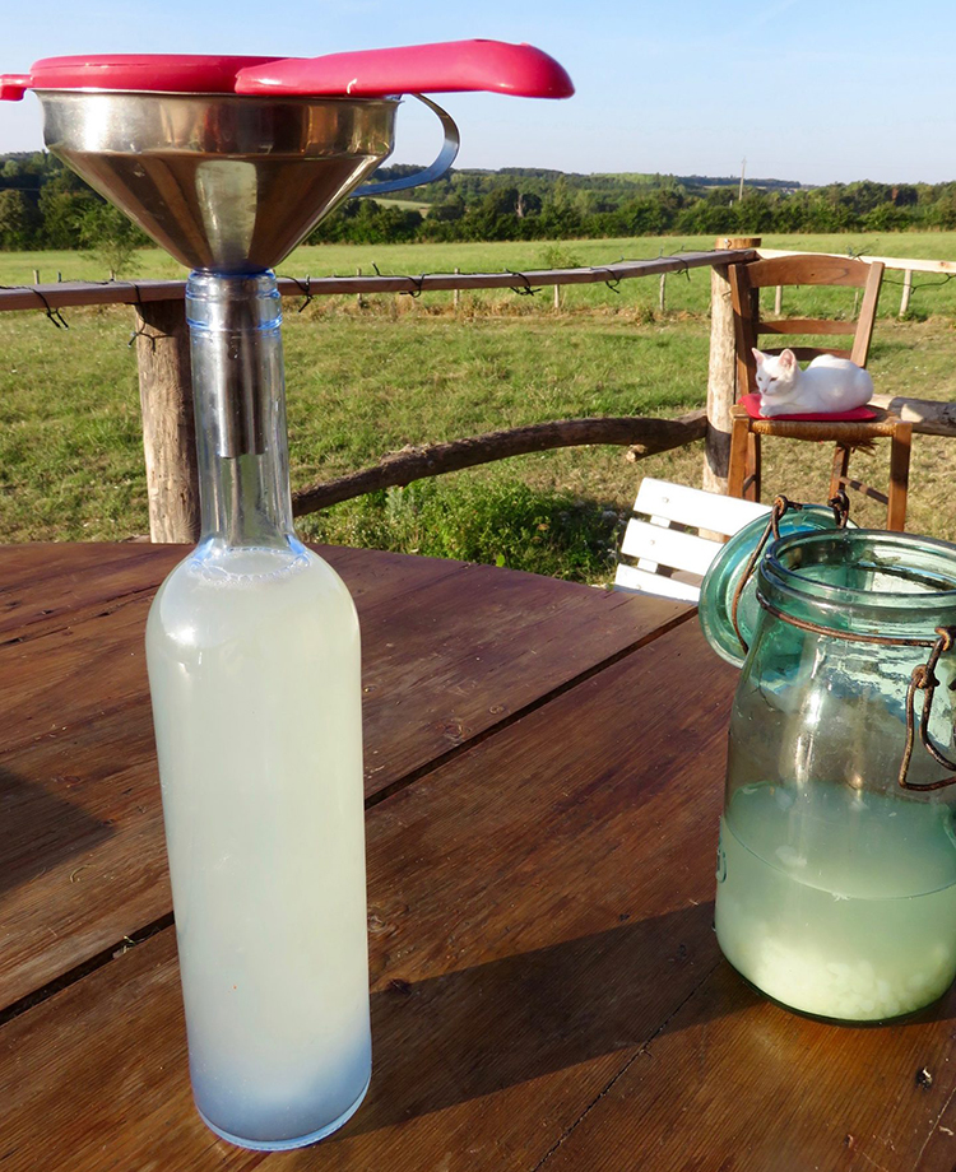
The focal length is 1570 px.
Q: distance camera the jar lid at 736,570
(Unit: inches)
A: about 32.7 inches
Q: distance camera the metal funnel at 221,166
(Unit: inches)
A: about 22.8 inches
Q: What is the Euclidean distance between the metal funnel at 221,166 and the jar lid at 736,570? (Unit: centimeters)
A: about 37.2 centimeters
